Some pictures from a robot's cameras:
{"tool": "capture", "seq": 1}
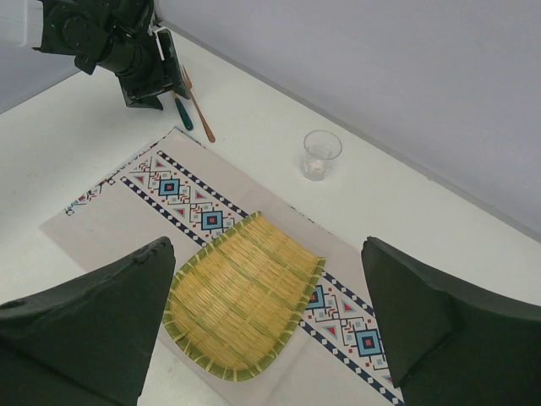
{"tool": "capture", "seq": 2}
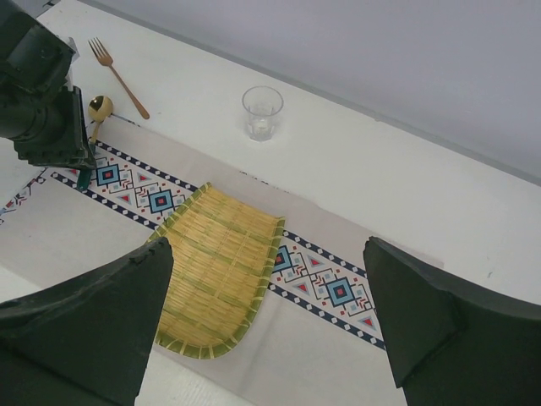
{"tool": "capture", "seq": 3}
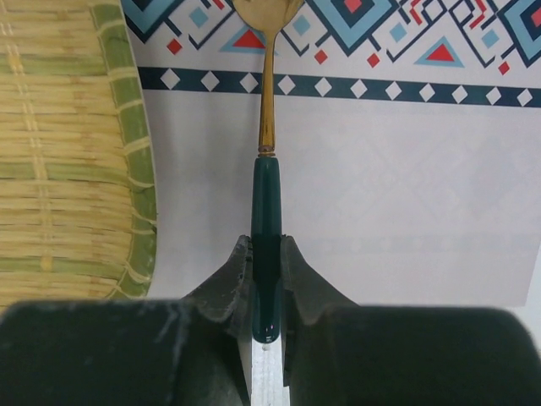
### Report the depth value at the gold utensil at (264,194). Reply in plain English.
That's 14.0 centimeters.

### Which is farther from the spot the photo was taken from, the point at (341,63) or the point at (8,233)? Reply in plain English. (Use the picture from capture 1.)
It would be the point at (341,63).

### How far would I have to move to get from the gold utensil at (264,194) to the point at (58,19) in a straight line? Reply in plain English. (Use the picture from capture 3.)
It's about 10.4 centimeters.

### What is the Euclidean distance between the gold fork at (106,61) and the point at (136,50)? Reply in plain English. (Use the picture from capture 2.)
Close to 6.0 centimeters.

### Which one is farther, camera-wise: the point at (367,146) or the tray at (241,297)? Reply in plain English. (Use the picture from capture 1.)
The point at (367,146) is further.

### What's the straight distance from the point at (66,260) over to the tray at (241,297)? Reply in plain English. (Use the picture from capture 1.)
It's about 25.8 centimeters.

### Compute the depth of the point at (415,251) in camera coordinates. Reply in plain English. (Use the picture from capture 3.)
Its depth is about 19.2 centimeters.

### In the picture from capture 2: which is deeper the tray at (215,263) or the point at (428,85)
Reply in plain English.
The point at (428,85) is further away.

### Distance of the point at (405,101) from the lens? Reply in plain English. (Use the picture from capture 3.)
It's roughly 16.9 centimeters from the lens.

